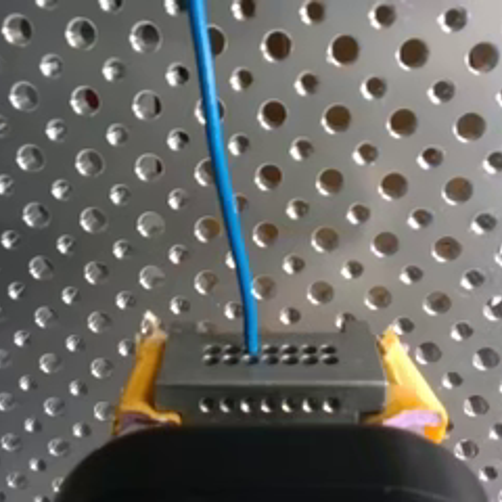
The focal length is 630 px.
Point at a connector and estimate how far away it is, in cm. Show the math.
Position in the image: (275, 392)
Opposite edges: (157, 379), (383, 374)
Size in pixels = √((383 - 157)² + (379 - 374)²) = 226 px
True size ≈ 3.9 cm
Distance from the camera = focal length · true size / size in pixels = 630 · 3.9 / 226 = 10.9 cm
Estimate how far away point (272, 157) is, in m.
0.203
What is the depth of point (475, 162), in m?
0.198
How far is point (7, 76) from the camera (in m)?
0.202
